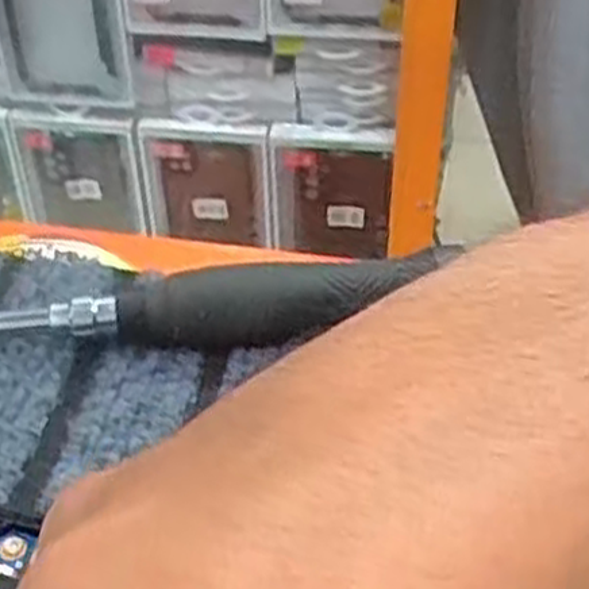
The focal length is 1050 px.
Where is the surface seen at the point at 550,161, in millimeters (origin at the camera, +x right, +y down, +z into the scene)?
(208, -108, 862)

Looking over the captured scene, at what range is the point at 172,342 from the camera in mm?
288

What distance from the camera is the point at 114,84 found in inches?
32.74

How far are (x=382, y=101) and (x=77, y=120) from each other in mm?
251

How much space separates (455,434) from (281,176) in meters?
0.76

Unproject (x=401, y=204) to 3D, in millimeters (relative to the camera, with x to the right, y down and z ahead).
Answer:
(85, -71, 836)

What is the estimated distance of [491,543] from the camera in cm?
11.4

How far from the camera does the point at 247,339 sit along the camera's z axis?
290mm

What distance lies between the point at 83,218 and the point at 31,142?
0.09 metres

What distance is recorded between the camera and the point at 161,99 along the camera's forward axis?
854 millimetres

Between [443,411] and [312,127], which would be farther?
[312,127]

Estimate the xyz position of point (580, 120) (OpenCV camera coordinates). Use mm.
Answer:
(218, -133, 812)

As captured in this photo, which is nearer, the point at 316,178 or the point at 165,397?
the point at 165,397

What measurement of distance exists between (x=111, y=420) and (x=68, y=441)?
0.041 feet

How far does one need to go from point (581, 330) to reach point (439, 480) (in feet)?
0.10

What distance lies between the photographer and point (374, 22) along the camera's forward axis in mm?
752

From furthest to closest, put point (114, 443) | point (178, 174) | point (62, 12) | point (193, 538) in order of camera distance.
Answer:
point (178, 174) → point (62, 12) → point (114, 443) → point (193, 538)

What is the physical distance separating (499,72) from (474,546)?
922 millimetres

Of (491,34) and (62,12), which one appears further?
(491,34)

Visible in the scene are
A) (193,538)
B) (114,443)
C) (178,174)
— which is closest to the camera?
(193,538)

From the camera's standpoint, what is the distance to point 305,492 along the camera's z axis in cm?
11.8

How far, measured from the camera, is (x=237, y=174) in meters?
0.88

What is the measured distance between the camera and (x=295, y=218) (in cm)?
90.6
